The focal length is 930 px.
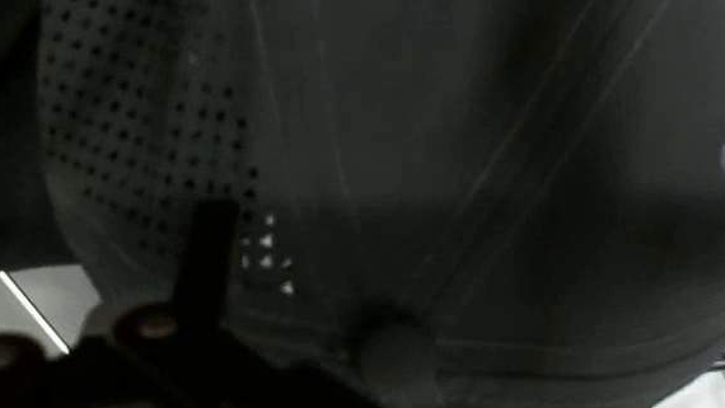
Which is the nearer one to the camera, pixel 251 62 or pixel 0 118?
pixel 251 62

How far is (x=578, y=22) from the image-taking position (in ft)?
0.558

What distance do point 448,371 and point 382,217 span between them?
0.099 ft

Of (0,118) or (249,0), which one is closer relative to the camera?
(249,0)

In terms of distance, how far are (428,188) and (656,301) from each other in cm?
4.6

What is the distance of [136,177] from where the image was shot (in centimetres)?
17.2

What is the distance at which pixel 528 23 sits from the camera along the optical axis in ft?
0.559

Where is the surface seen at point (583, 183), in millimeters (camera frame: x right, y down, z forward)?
(40, -4, 173)

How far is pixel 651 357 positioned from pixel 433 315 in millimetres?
40

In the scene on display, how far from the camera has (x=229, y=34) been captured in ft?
0.554

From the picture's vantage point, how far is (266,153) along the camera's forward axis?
17.1 centimetres

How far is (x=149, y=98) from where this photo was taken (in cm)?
17.2

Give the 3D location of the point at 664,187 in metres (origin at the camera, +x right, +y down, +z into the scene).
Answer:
(0.055, -0.003, 0.172)

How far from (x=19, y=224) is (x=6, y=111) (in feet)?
0.103

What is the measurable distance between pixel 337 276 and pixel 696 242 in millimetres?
66

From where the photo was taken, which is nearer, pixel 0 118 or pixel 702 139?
pixel 702 139

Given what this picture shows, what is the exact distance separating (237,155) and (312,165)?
1.4 centimetres

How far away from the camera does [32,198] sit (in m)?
0.248

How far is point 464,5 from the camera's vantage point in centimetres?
17.0

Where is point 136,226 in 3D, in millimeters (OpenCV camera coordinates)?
(-42, 4, 171)

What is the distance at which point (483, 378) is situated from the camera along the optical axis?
172mm
